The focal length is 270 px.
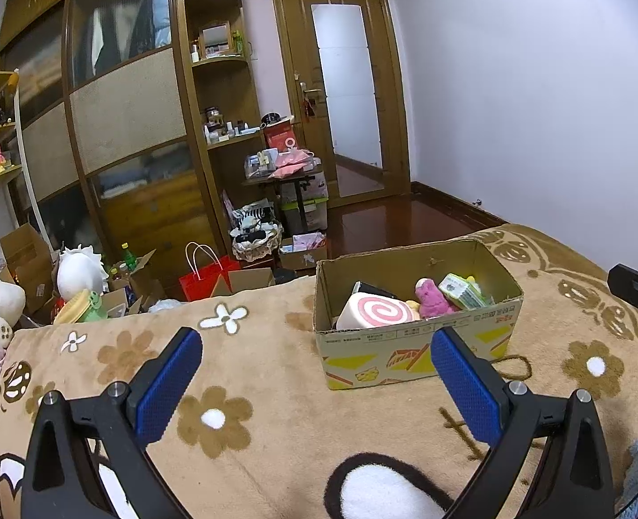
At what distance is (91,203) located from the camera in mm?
1059

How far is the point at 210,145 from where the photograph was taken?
1.153 m

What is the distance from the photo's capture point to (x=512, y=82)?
0.925 meters

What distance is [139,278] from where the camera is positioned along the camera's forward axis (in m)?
0.999

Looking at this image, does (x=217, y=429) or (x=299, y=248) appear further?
(x=299, y=248)

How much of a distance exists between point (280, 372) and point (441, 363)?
300 mm

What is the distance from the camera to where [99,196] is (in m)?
1.122

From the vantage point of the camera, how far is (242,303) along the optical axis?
50.3 cm

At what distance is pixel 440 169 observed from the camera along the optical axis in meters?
1.819

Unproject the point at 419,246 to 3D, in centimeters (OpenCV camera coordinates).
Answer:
(14.1, -1.8, 36.8)

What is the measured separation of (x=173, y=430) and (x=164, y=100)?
1.313 meters

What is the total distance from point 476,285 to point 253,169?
3.976 ft

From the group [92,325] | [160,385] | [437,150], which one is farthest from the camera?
[437,150]

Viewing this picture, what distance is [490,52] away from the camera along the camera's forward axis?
0.946 meters

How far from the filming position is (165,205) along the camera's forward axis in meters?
1.279

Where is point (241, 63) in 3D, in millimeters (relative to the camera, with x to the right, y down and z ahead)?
(-406, -1028, 1139)

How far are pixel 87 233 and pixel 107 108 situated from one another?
0.771 metres

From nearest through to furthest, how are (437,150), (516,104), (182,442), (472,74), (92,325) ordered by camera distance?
(182,442) → (92,325) → (516,104) → (472,74) → (437,150)

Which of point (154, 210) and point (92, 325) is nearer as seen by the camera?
point (92, 325)

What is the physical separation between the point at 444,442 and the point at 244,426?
0.231 meters

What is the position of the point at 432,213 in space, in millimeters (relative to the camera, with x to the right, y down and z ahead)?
(822, -326, 1855)

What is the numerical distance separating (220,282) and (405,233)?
3.881ft

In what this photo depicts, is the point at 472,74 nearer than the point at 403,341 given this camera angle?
No
